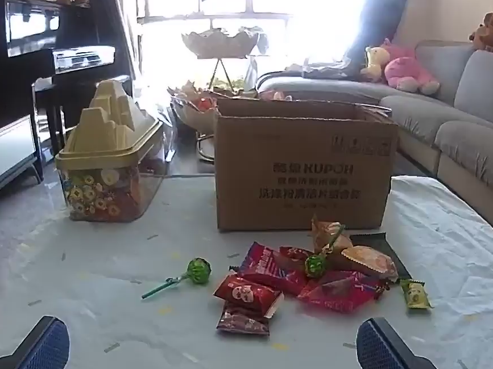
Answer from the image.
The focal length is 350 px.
Does the width of the red pouch @ (338,291) exceed 8 cm?
no
Identify whichever of the green lollipop @ (199,268) and the red wafer packet @ (259,299) lies farther from the camera. Use a full sentence.
Of the green lollipop @ (199,268) and the red wafer packet @ (259,299), the one with the larger depth is the green lollipop.
how far away is the red wafer packet @ (259,299) from the green lollipop @ (199,268)
Round it. Use a full sentence.
Going straight from the green lollipop @ (199,268) to the red wafer packet @ (259,299) covers 8 cm.
